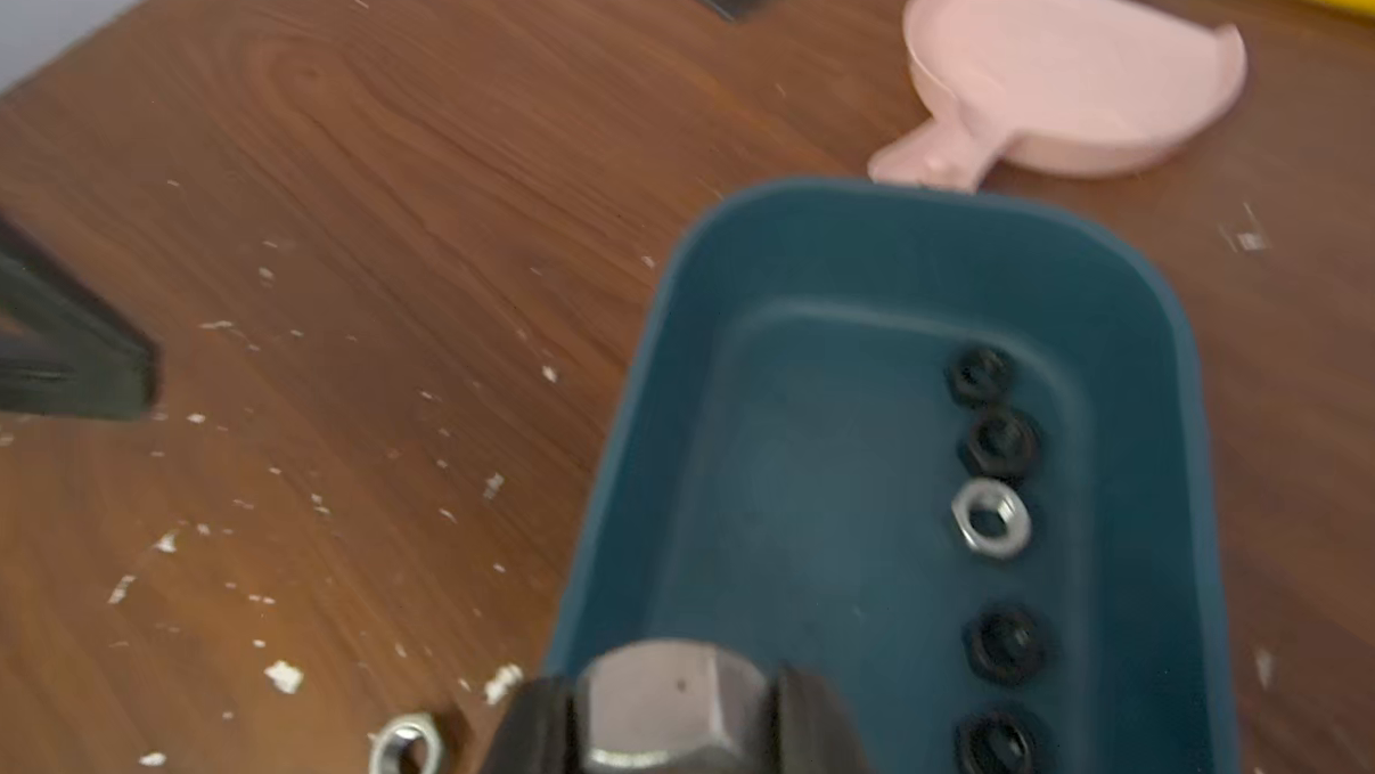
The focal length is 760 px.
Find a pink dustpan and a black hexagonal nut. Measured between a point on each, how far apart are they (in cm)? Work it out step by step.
Pink dustpan: at (1072, 81), depth ≈ 37.8 cm
Black hexagonal nut: at (1004, 756), depth ≈ 23.1 cm
Difference in the image plane ≈ 24.9 cm
Depth difference = 37.8 - 23.1 = 14.7 cm
Total distance = sqrt(difference in the image plane^2 + depth difference^2) = sqrt(24.9^2 + 14.7^2) = 28.9 cm
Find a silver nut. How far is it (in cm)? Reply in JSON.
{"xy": [669, 699], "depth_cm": 8.3}
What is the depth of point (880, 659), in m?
0.25
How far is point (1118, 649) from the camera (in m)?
0.23
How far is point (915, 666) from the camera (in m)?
0.25
